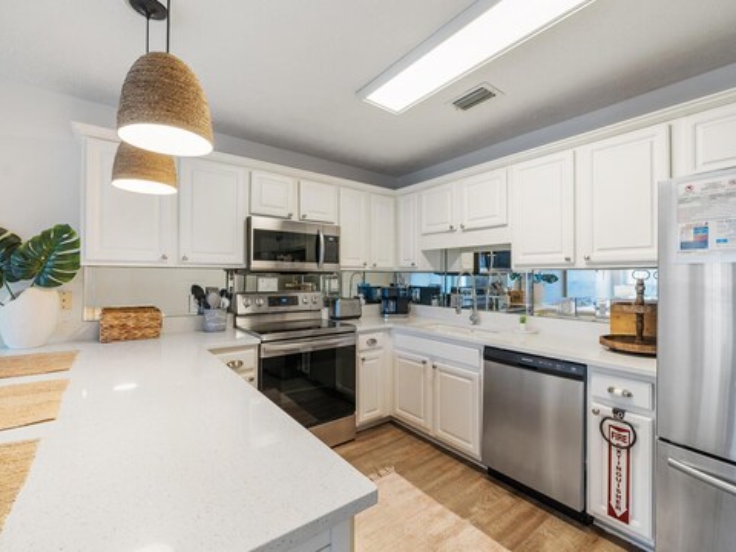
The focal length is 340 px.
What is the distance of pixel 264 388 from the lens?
2.34 m

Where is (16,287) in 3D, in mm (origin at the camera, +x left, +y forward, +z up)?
(2111, 2237, -69)

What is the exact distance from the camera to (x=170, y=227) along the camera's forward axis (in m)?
2.41

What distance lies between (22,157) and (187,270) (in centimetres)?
110

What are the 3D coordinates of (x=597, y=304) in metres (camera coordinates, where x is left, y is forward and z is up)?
(-1.55, 2.21, -0.19)

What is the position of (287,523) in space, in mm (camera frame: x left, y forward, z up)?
(132, 592, -419)

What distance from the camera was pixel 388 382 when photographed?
2.94 m

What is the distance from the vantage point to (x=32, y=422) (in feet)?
3.40

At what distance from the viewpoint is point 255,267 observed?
2679mm

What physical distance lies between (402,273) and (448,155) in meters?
1.29

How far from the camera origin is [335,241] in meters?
3.04

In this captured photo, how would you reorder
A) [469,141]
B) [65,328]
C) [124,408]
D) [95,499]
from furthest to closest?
1. [469,141]
2. [65,328]
3. [124,408]
4. [95,499]

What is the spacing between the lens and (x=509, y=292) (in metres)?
2.73

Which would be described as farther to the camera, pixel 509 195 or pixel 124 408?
pixel 509 195

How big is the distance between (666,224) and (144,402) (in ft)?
6.98

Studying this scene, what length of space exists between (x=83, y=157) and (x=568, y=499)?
132 inches

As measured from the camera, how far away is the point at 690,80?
1875 millimetres

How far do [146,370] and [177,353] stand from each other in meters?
0.33

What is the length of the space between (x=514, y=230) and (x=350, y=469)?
83.4 inches

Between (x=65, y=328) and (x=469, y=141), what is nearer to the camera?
(x=65, y=328)

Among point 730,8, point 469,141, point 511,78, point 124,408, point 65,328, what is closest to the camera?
point 124,408

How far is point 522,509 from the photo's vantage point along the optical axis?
6.19 feet

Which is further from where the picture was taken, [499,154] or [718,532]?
[499,154]
